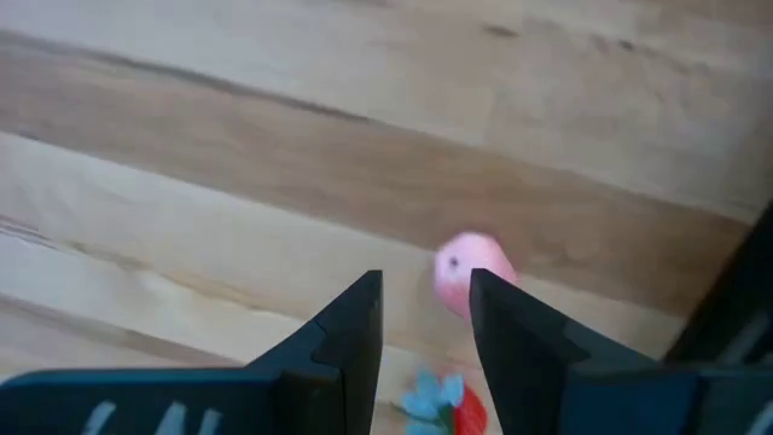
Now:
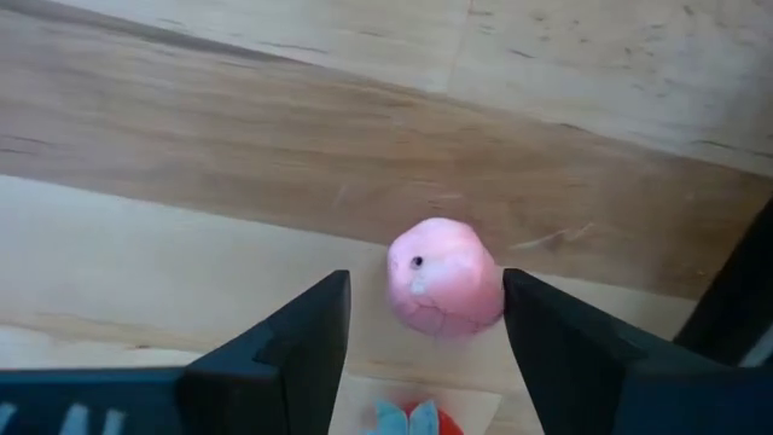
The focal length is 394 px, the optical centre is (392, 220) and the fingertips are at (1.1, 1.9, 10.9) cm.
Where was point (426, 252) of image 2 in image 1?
[460, 257]
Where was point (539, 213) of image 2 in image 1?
[550, 235]
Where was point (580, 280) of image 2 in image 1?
[582, 292]
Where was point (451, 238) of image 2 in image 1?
[480, 248]
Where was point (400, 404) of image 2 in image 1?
[435, 373]
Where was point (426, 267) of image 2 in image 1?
[460, 268]
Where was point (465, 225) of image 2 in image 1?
[492, 239]
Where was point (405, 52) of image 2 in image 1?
[452, 117]
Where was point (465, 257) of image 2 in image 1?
[487, 260]
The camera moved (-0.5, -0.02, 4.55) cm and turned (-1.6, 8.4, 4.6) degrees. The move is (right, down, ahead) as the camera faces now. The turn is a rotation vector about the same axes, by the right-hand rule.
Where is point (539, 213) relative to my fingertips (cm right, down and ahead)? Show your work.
Same point in image 1: (550, 235)
Lens distortion: small
Without the rotation = (550, 235) rotated by (1.6, -8.4, -4.6) degrees = (486, 214)
Shift in x = 486 - 539 = -53 px
Pixels from centre = 486 - 392 = 94 px
Depth = (focal length * move right - pixels from centre * move ahead) / shift = (394 * (-0.5) - 94 * 4.55) / (-53) = (-197 - 427.7) / (-53) = -624.7 / (-53) = 11.8 cm
Right of the camera = (x - centre x) * depth / focal length = (539 - 392) * 11.8 / 394 = 4.4 cm
Down from the camera = (y - centre y) * depth / focal length = (213 - 220) * 11.8 / 394 = -0.2 cm
Offset = (right, down, depth) - fingertips = (4.4, -0.2, 11.8) - (1.1, 1.9, 10.9) = (3.3, -2.1, 0.9) cm
Between the fingers? no
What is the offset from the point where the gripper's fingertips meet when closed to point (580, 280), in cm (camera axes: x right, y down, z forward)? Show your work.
Same point in image 1: (582, 292)
Lens distortion: small
Without the rotation = (582, 292) rotated by (1.6, -8.4, -4.6) degrees = (519, 265)
Shift in x = 519 - 580 = -61 px
Pixels from centre = 519 - 392 = 127 px
Depth = (focal length * move right - pixels from centre * move ahead) / shift = (394 * (-0.5) - 127 * 4.55) / (-61) = (-197 - 577.85) / (-61) = -774.85 / (-61) = 12.7 cm
Right of the camera = (x - centre x) * depth / focal length = (580 - 392) * 12.7 / 394 = 6.1 cm
Down from the camera = (y - centre y) * depth / focal length = (280 - 220) * 12.7 / 394 = 1.9 cm
Offset = (right, down, depth) - fingertips = (6.1, 1.9, 12.7) - (1.1, 1.9, 10.9) = (5.0, 0.0, 1.8) cm
Between the fingers? no
